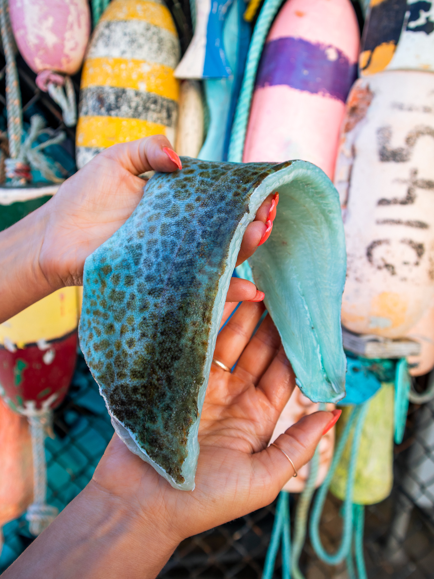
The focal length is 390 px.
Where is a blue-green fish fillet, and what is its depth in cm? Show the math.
Position in the image: (190, 292)
Endpoints: (112, 421), (315, 167)
Size in the image = √((315 − 112)² + (421 − 167)²) = 325 px
Physical size ≈ 20.0 cm
Distance = focal length × physical size ÷ size in the image = 390 × 20.0 ÷ 325 = 24.0 cm
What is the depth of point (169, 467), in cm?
22.8
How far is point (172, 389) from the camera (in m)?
0.23
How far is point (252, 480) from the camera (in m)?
0.27
